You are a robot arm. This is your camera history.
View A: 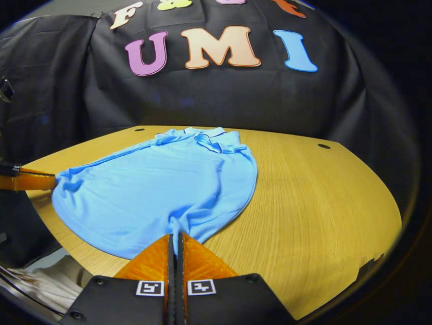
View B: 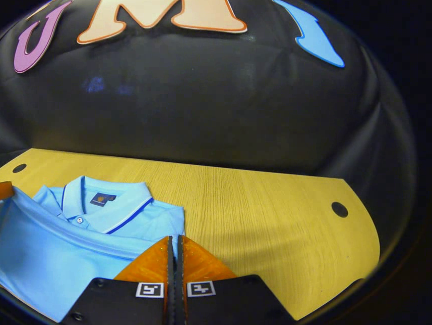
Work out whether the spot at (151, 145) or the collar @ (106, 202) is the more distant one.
the spot at (151, 145)

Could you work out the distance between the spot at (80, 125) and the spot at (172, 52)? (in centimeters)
28.9cm

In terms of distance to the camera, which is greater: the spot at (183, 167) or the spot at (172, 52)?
the spot at (183, 167)

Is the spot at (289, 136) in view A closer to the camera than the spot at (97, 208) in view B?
no

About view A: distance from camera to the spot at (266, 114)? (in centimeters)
71.2cm

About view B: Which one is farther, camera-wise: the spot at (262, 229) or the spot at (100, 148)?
the spot at (100, 148)

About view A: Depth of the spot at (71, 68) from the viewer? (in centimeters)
54.2cm

